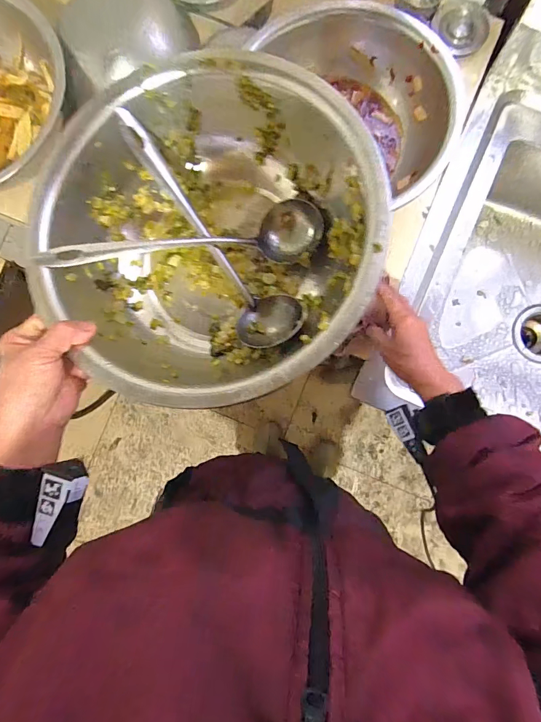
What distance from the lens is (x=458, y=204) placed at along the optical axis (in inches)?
24.15

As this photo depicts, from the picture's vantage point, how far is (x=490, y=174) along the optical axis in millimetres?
615

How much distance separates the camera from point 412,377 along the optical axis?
45.7cm

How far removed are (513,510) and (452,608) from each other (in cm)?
16.2

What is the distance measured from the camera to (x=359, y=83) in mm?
565

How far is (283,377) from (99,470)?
4.283ft

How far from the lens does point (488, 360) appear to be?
768 millimetres

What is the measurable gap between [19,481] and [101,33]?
0.600 meters

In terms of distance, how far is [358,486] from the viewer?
1367mm

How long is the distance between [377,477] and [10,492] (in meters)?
1.236

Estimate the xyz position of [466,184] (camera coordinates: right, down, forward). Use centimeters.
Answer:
(30.8, -27.8, 61.4)

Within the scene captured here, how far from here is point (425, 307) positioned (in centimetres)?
60.1

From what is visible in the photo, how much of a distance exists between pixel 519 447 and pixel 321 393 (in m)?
1.020

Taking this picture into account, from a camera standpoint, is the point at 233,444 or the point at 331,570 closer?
the point at 331,570

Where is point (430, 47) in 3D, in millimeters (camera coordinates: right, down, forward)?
(205, -402, 500)

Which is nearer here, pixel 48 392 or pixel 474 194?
pixel 48 392

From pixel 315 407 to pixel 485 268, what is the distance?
75.1cm

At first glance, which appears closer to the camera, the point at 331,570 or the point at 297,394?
the point at 331,570

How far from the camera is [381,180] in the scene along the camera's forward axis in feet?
1.069

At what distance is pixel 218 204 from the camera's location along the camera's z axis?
45.4 cm

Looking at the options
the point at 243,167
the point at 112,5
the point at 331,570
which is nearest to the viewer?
the point at 331,570

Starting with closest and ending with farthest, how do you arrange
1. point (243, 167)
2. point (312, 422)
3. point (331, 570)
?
point (331, 570) < point (243, 167) < point (312, 422)

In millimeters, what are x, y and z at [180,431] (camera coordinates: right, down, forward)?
(-325, 254, 1409)
